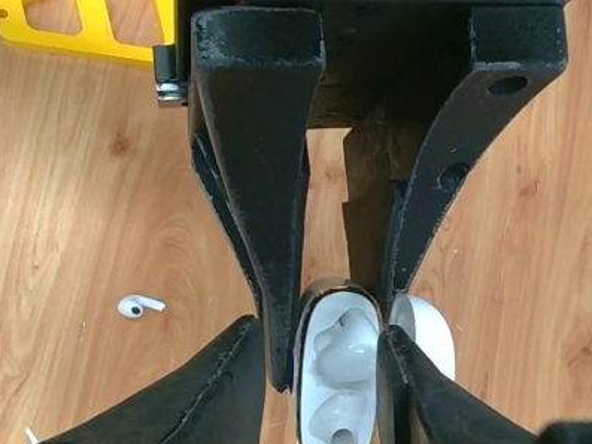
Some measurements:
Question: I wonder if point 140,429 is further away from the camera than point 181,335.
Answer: Nope

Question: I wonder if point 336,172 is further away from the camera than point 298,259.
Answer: Yep

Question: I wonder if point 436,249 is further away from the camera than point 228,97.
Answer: Yep

